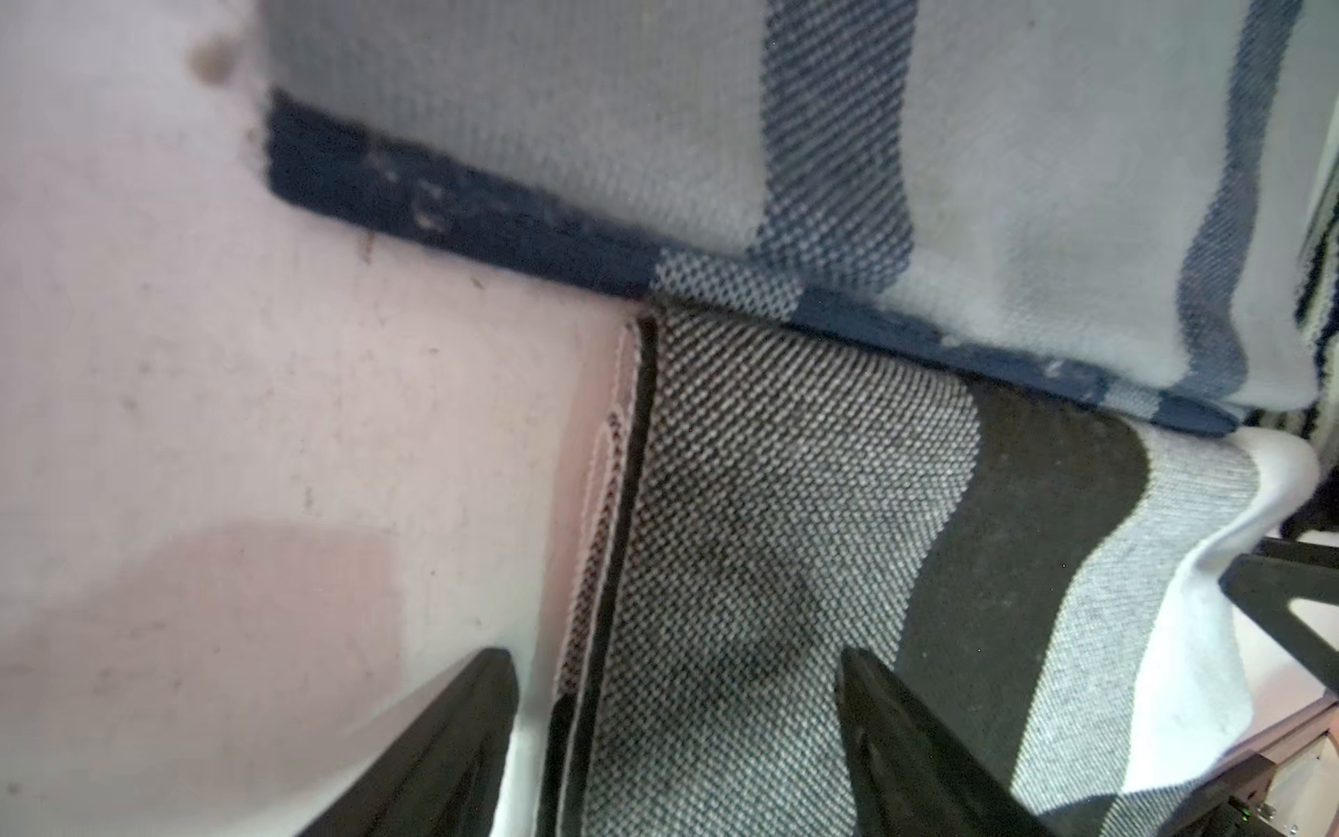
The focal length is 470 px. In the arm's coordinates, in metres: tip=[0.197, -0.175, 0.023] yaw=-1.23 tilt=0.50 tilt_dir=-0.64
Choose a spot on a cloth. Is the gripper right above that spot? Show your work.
Cloth: at (1001, 190)
Where the gripper would land: (670, 676)
Error right in the image ≈ 0.068 m
Error up in the image ≈ 0.090 m
Image right, in the arm's axes = (cos(yaw), sin(yaw)) = (cos(-1.23), sin(-1.23)) = (0.334, -0.942)
Image up, in the arm's axes = (-sin(yaw), cos(yaw)) = (0.942, 0.334)
Move = error right × image right + error up × image up = 0.068 × (0.334, -0.942) + 0.090 × (0.942, 0.334) = (0.107, -0.034) m
Goal = tip + move = (0.197, -0.175) + (0.107, -0.034) = (0.304, -0.209) m
Distance to move = √(0.107² + (-0.034)²) = 0.112 m
Lined up (within 0.02 m)? 0.112 ≥ 0.02, so no
